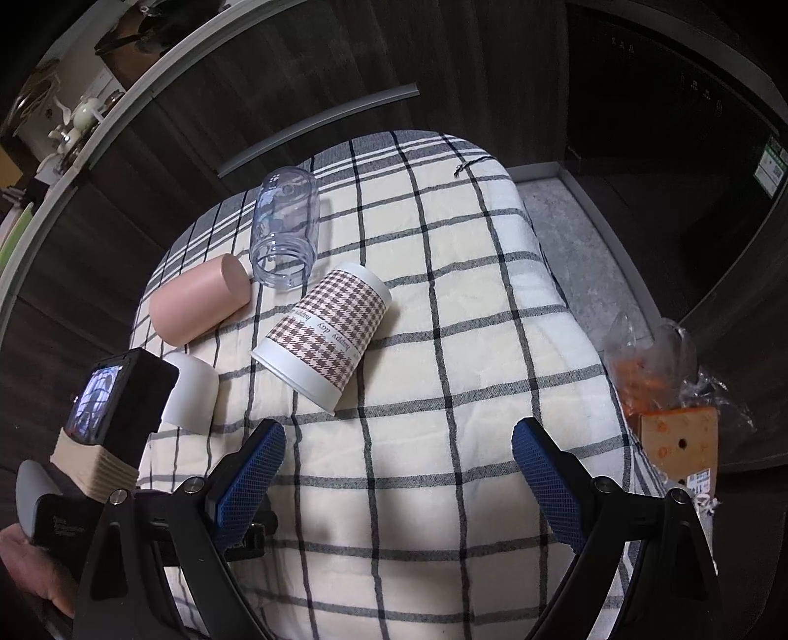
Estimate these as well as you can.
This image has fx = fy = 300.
Operator: Tell me if the houndstooth paper cup at 325,335 would slide into a 11 centimeters opening without touching the sides.
Robot: yes
Operator: Checking: how far is the houndstooth paper cup at 325,335 from the pink cup at 197,301, in centimeters? Digits only.
Robot: 16.9
Operator: Of the white cup at 191,394 and the pink cup at 197,301, which sits deeper in the scene?
Robot: pink cup
